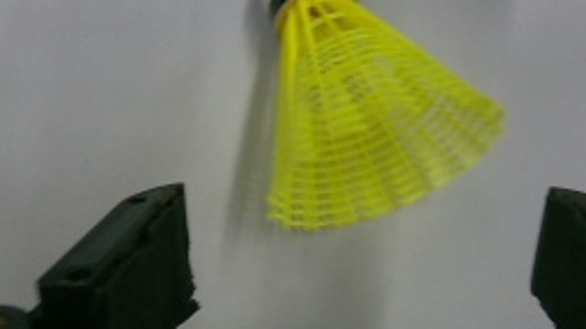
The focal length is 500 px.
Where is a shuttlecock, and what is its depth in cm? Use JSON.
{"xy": [387, 125], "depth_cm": 14.6}
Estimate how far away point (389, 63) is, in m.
0.135
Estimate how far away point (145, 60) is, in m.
0.160
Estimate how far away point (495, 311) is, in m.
0.163
